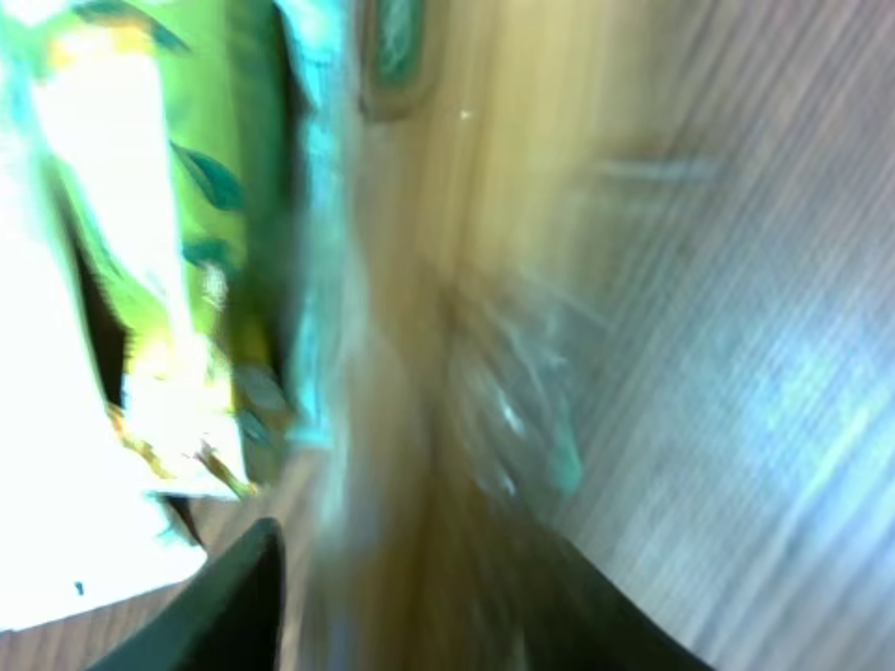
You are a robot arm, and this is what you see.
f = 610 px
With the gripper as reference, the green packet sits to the left.
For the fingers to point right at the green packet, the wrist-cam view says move up.
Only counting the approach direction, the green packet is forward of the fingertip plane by 6.8 cm.
